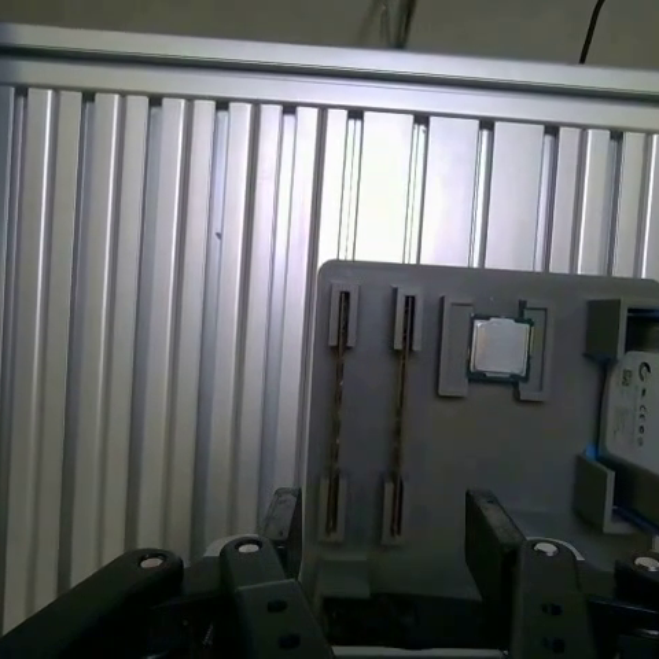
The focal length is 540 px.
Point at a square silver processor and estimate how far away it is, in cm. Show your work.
Pixel: (501, 339)
Edges: (498, 377), (502, 317)
Size in pixels = √((502 - 498)² + (377 - 317)²) = 60 px
Real size ≈ 3.4 cm
Distance = focal length · real size / size in pixels = 540 · 3.4 / 60 = 30.6 cm
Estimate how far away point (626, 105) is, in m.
0.32
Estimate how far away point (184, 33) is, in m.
0.33
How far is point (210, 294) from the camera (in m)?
0.33
